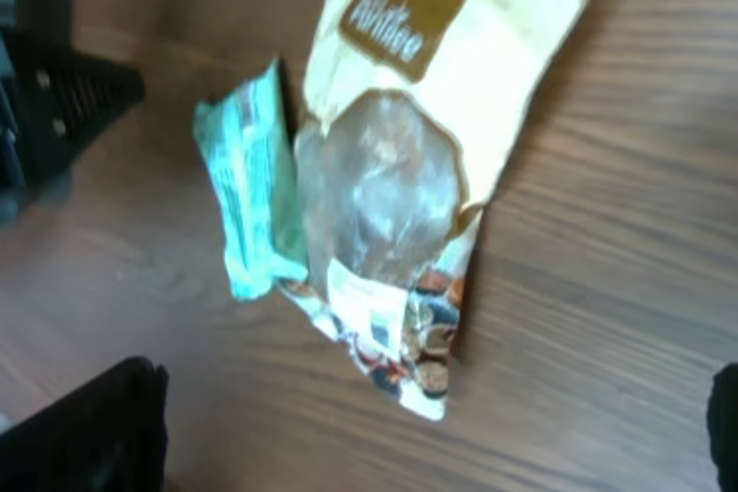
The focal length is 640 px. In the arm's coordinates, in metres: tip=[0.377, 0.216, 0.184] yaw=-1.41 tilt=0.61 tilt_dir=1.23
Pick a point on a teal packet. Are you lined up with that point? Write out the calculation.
Teal packet: pixel (237, 125)
Where the gripper would land if lowered vertically: (704, 187)
Offset right in the picture ≈ -0.255 m
Offset up in the picture ≈ 0.012 m
Picture right, in the arm's axes = (cos(yaw), sin(yaw)) = (cos(-1.41), sin(-1.41)) = (0.160, -0.987)
Picture up, in the arm's axes = (-sin(yaw), cos(yaw)) = (0.987, 0.160)
Move = offset right × picture right + offset up × picture up = -0.255 × (0.160, -0.987) + 0.012 × (0.987, 0.160) = (-0.029, 0.254) m
New position = tip + move = (0.377, 0.216) + (-0.029, 0.254) = (0.348, 0.470) m
Distance to move = √((-0.029)² + 0.254²) = 0.256 m
Lined up (within 0.02 m)? 0.256 ≥ 0.02, so no
